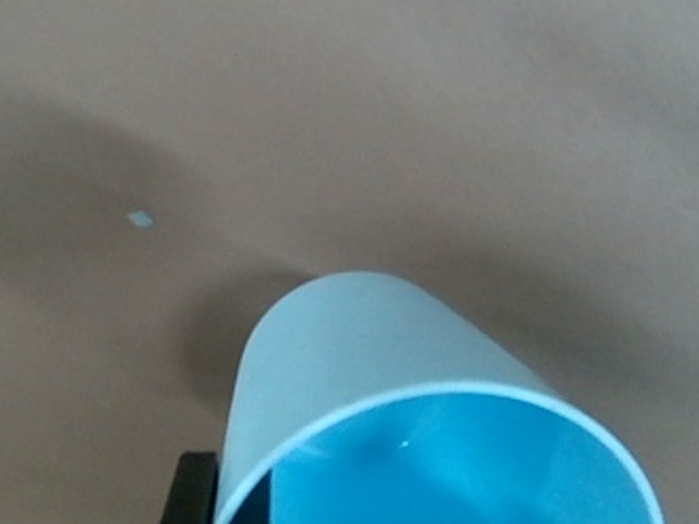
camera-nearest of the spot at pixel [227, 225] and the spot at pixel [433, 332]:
the spot at pixel [433, 332]
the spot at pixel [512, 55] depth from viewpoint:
0.35 metres
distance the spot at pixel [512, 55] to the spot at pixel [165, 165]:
0.15 metres
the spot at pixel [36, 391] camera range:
0.36 metres
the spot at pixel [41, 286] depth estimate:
0.34 metres
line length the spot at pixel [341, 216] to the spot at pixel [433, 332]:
0.20 metres
